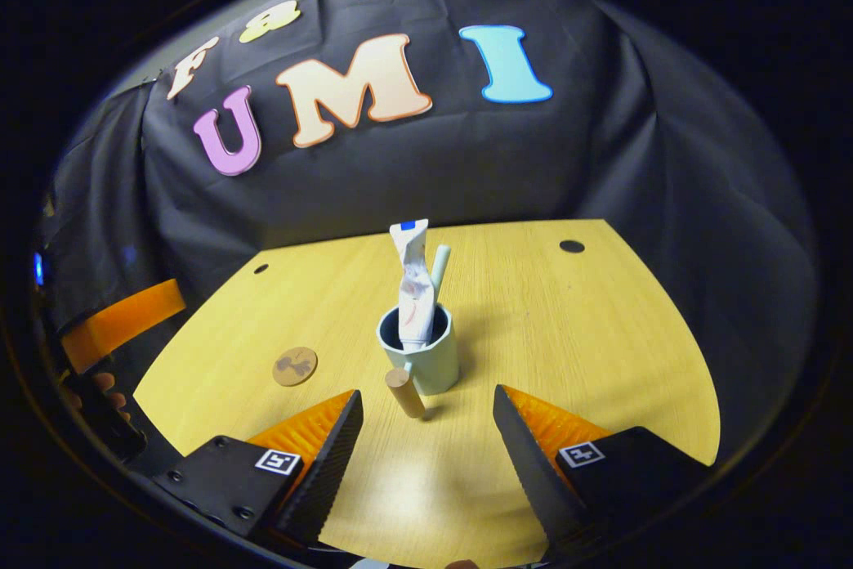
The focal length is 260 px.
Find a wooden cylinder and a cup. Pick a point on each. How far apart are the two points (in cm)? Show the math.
Wooden cylinder: pixel (397, 378), depth ≈ 20.5 cm
Cup: pixel (434, 371), depth ≈ 25.7 cm
Offset across the image ≈ 3.5 cm
Depth offset = 25.7 − 20.5 = 5.2 cm
Straight-line distance = √(offset across the image² + depth offset²) = √(3.5² + 5.2²) = 6.3 cm
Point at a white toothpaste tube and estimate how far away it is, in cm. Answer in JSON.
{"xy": [408, 232], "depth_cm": 26.8}
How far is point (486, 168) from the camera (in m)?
0.577
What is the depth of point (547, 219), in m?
0.647
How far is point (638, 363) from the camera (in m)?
0.238
